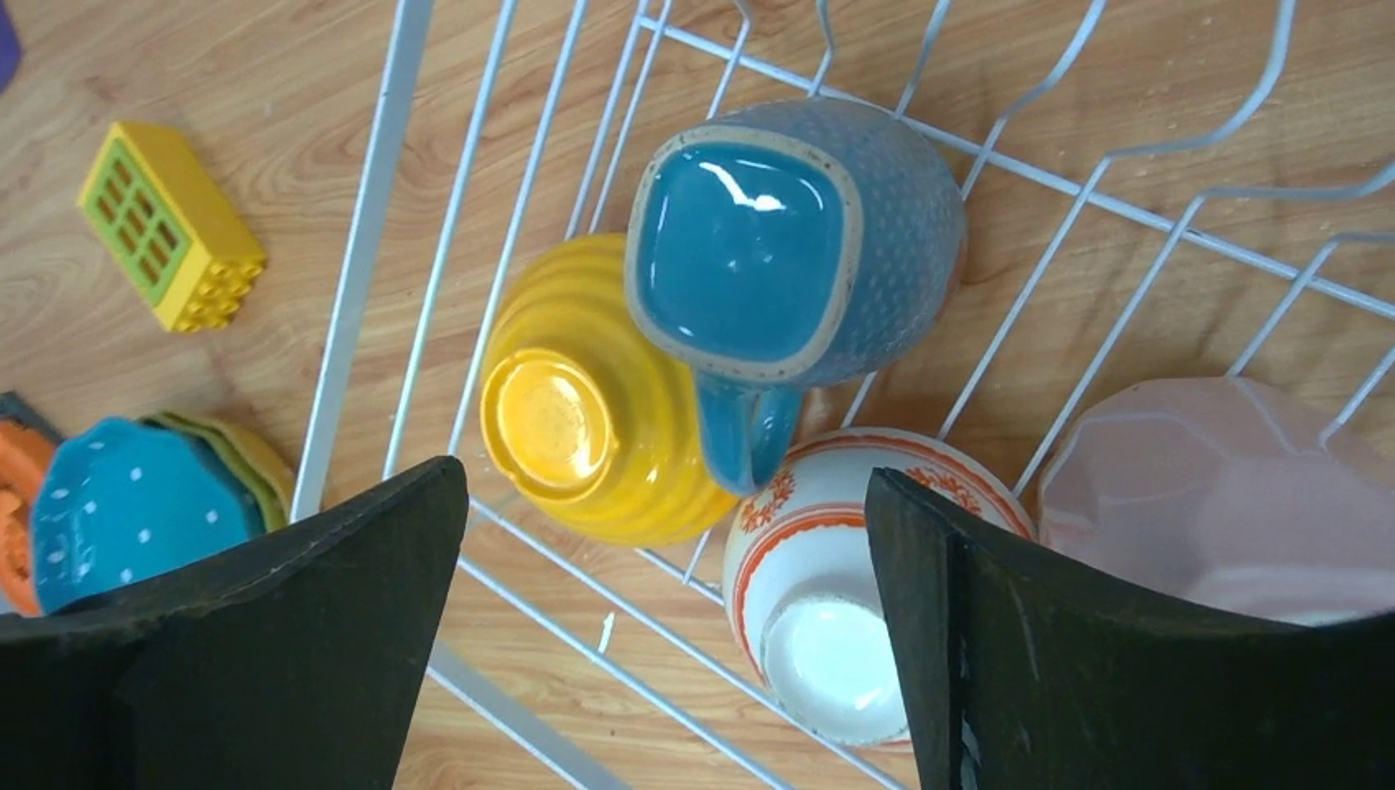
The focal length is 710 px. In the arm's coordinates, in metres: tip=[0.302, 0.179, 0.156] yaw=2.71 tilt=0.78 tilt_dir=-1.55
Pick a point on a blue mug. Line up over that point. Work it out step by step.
Blue mug: at (797, 246)
Where the gripper would land: (725, 436)
Gap right in the image ≈ 0.026 m
Gap up in the image ≈ 0.048 m
Image right, in the arm's axes = (cos(yaw), sin(yaw)) = (cos(2.71), sin(2.71)) = (-0.908, 0.418)
Image up, in the arm's axes = (-sin(yaw), cos(yaw)) = (-0.418, -0.908)
Move = gap right × image right + gap up × image up = 0.026 × (-0.908, 0.418) + 0.048 × (-0.418, -0.908) = (-0.044, -0.033) m
Target = tip + move = (0.302, 0.179) + (-0.044, -0.033) = (0.258, 0.146) m
Length of the move = √((-0.044)² + (-0.033)²) = 0.055 m
Already lined up (within 0.02 m)? 0.055 ≥ 0.02, so no
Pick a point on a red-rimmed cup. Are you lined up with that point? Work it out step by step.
Red-rimmed cup: at (801, 599)
Where the gripper would land: (725, 436)
Gap right in the image ≈ 0.016 m
Gap up in the image ≈ -0.052 m
Image right, in the arm's axes = (cos(yaw), sin(yaw)) = (cos(2.71), sin(2.71)) = (-0.908, 0.418)
Image up, in the arm's axes = (-sin(yaw), cos(yaw)) = (-0.418, -0.908)
Move = gap right × image right + gap up × image up = 0.016 × (-0.908, 0.418) + (-0.052) × (-0.418, -0.908) = (0.007, 0.054) m
Target = tip + move = (0.302, 0.179) + (0.007, 0.054) = (0.309, 0.233) m
Length of the move = √(0.007² + 0.054²) = 0.054 m
Lined up (within 0.02 m)? 0.054 ≥ 0.02, so no
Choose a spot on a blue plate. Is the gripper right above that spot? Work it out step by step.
Blue plate: at (142, 509)
Where the gripper would land: (725, 436)
Gap right in the image ≈ -0.394 m
Gap up in the image ≈ -0.097 m
Image right, in the arm's axes = (cos(yaw), sin(yaw)) = (cos(2.71), sin(2.71)) = (-0.908, 0.418)
Image up, in the arm's axes = (-sin(yaw), cos(yaw)) = (-0.418, -0.908)
Move = gap right × image right + gap up × image up = -0.394 × (-0.908, 0.418) + (-0.097) × (-0.418, -0.908) = (0.398, -0.077) m
Target = tip + move = (0.302, 0.179) + (0.398, -0.077) = (0.700, 0.102) m
Length of the move = √(0.398² + (-0.077)²) = 0.405 m
Lined up (within 0.02 m)? 0.405 ≥ 0.02, so no
